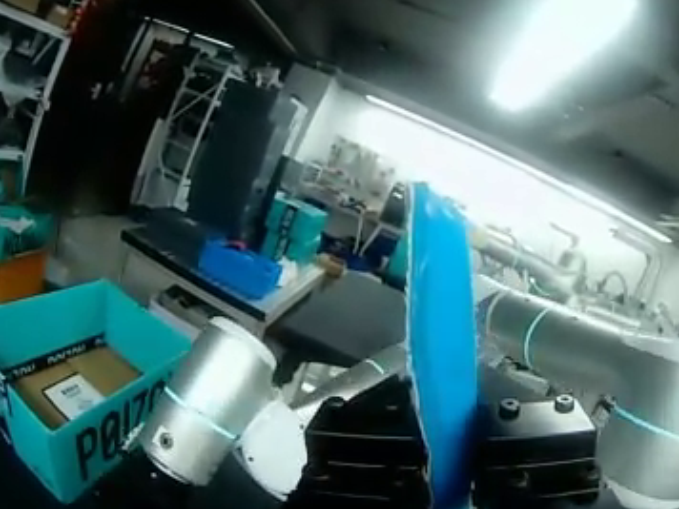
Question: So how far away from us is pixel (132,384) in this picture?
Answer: ~55.0cm

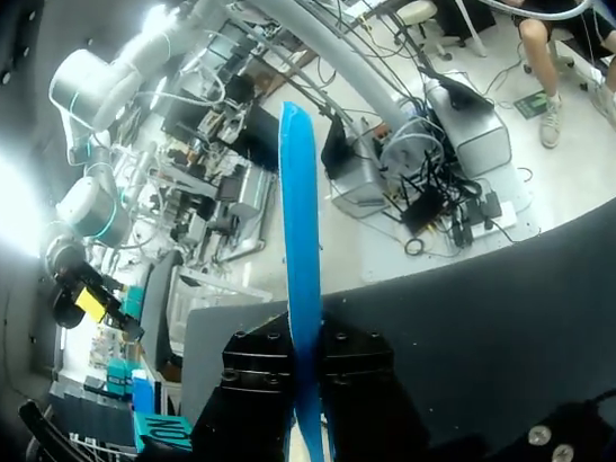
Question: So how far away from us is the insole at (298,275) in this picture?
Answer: ~8.7cm

